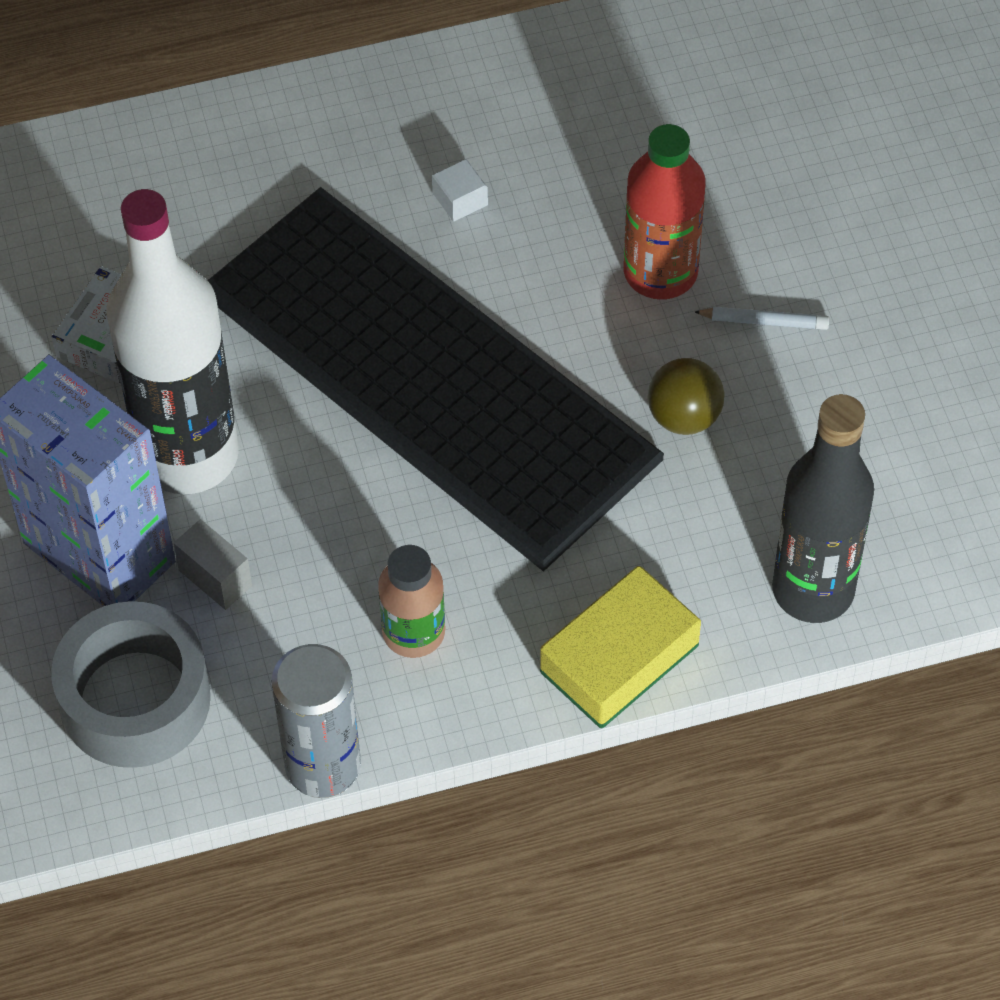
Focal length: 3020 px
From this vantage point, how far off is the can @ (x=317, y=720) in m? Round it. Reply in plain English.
Maybe 2.0 metres.
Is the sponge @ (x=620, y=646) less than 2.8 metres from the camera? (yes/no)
yes
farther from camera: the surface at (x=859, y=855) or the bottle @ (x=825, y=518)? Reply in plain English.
I'd go with the surface at (x=859, y=855).
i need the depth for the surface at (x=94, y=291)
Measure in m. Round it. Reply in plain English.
Roughly 2.3 metres.
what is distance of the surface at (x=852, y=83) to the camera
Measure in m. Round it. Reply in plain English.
I'd estimate 2.4 metres.
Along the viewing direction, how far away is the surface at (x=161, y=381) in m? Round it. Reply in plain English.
It's roughly 2.1 metres from the lens.
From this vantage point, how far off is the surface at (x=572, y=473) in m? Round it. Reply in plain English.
2.2 metres.
